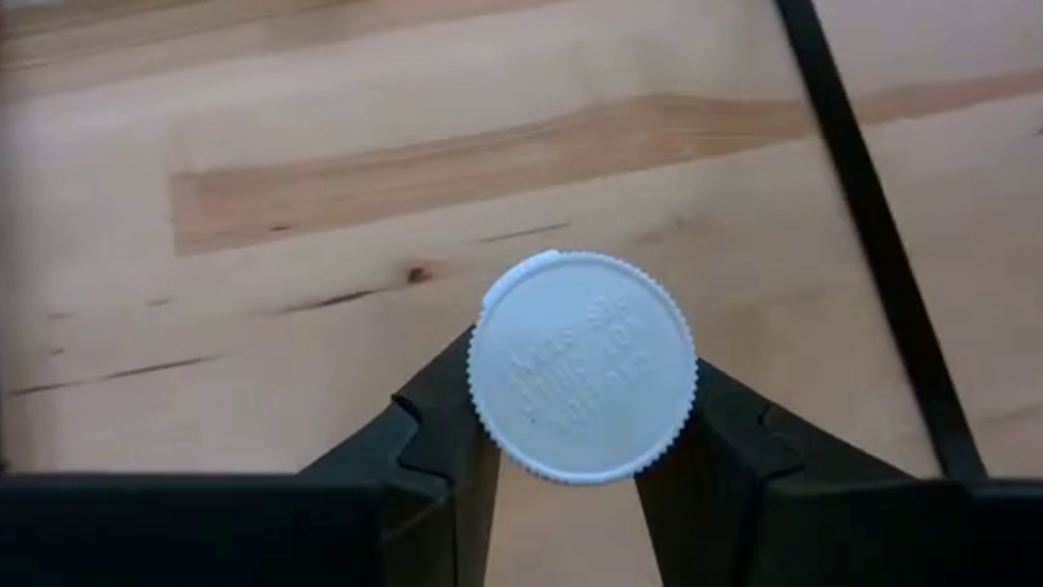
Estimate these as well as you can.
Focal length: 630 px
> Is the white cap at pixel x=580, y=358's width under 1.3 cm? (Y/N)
N
